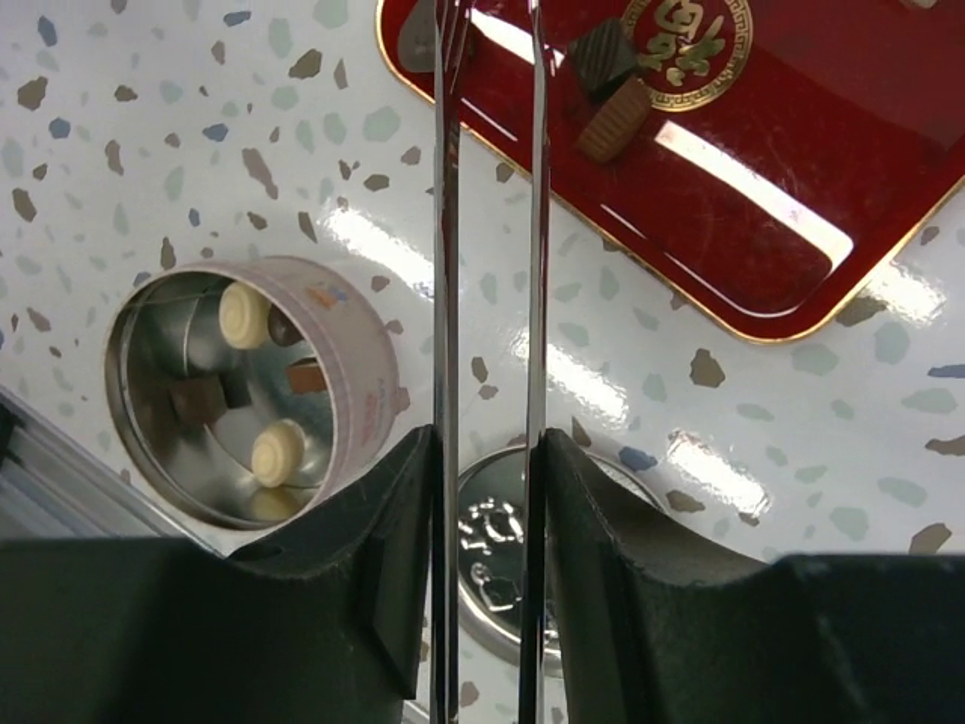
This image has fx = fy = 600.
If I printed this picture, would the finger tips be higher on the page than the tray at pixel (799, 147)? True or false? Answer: false
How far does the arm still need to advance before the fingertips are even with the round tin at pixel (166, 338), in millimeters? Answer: 147 mm
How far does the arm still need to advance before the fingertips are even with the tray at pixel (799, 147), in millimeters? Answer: 148 mm
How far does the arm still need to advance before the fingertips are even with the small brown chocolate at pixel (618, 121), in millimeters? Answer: 152 mm
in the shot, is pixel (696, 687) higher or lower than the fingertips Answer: lower
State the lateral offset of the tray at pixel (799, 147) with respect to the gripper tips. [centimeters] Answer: right: 12.9 cm
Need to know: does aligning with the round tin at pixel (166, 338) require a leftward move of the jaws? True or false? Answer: true
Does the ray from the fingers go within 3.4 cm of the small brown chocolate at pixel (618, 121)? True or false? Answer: false
